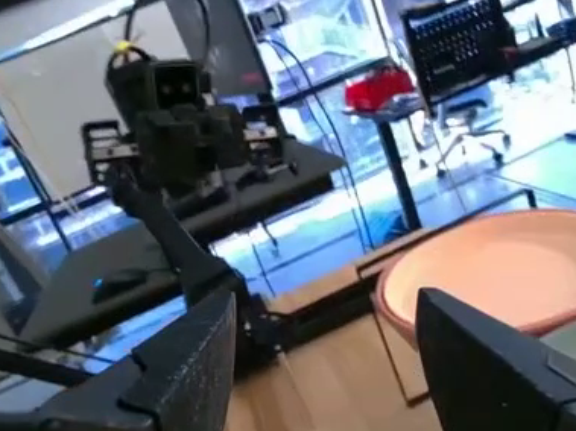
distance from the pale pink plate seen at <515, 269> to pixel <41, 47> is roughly 3.18 m
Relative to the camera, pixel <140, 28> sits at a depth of 3.07 m.
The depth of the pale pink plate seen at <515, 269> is 0.43 m.
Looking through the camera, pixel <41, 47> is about 2.92 m away.
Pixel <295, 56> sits 3.46 m from the camera.
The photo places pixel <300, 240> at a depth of 3.33 m.
